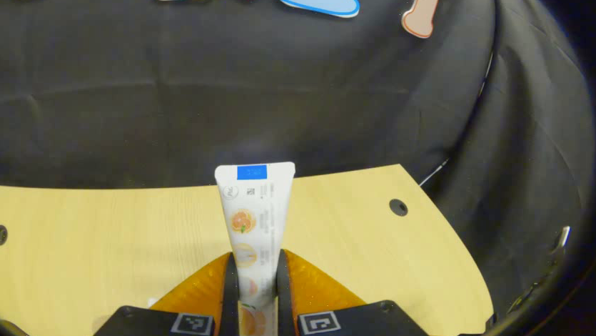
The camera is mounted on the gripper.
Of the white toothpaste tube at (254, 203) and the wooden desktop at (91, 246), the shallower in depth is the white toothpaste tube.
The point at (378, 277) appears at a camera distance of 0.32 metres.
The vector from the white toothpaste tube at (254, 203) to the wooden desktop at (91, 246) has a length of 0.36 metres.
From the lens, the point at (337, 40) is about 0.38 metres away.
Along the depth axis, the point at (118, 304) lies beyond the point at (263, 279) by 0.08 metres.
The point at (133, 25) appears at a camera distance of 0.24 metres.
